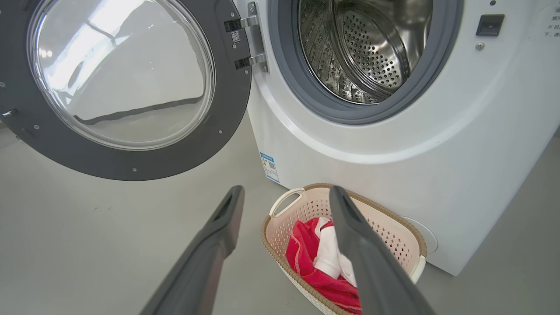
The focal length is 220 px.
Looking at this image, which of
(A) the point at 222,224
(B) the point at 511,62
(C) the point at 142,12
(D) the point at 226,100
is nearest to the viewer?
(A) the point at 222,224

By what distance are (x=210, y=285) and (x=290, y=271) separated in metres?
0.372

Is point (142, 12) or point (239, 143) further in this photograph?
point (239, 143)

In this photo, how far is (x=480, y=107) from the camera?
0.279 m

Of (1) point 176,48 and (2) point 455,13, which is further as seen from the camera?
(1) point 176,48

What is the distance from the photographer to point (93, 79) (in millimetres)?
392

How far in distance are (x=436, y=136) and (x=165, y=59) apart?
0.527 meters

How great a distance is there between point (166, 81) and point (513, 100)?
0.578m

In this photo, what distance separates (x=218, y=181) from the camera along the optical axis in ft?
3.129

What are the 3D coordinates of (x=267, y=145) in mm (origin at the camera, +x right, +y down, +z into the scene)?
(-39, -102, 719)

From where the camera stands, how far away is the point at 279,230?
0.550 m

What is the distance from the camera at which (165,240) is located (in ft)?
2.385

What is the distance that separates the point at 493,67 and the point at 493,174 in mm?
153

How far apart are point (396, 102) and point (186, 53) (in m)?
0.425

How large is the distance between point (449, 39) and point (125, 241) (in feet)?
3.298

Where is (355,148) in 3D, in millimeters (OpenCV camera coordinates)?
(175, -62, 483)

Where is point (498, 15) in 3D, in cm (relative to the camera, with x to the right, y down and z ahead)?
(25.8, -18.8, 22.8)

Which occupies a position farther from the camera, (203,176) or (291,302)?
(203,176)

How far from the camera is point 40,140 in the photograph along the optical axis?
388 millimetres

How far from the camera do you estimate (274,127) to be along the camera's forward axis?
2.080ft

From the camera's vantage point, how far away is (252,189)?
2.850 feet

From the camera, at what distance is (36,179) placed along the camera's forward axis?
0.960 meters

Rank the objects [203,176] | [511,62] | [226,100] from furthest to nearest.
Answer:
[203,176] > [226,100] > [511,62]
